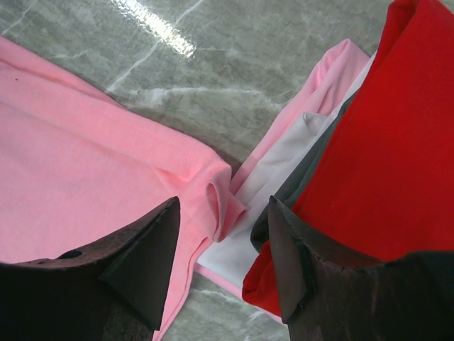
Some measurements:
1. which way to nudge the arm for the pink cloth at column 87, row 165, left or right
Hmm, left.
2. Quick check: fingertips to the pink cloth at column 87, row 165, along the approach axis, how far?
It's 0.068 metres.
